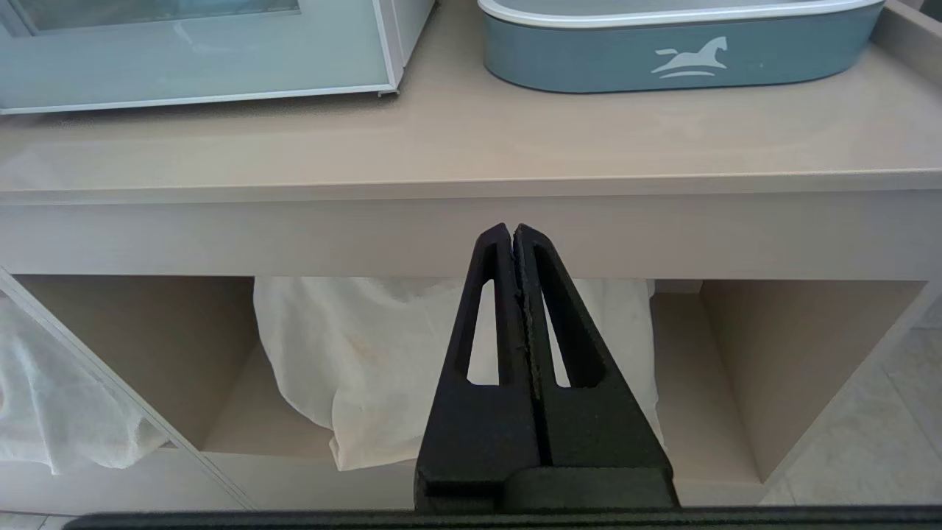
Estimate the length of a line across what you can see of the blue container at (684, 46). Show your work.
Real size ≈ 30.3 cm
Edges: (486, 46), (865, 46)
Size in pixels = 865 - 486 = 379 px
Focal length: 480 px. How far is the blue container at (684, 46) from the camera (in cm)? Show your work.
Distance = focal length × real size / size in pixels = 480 × 30.3 / 379 = 38.4 cm
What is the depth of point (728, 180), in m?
0.305
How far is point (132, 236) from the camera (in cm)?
39.5
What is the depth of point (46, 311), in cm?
50.6
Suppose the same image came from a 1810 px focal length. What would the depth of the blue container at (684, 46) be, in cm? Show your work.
Distance = focal length × real size / size in pixels = 1810 × 30.3 / 379 = 144.7 cm
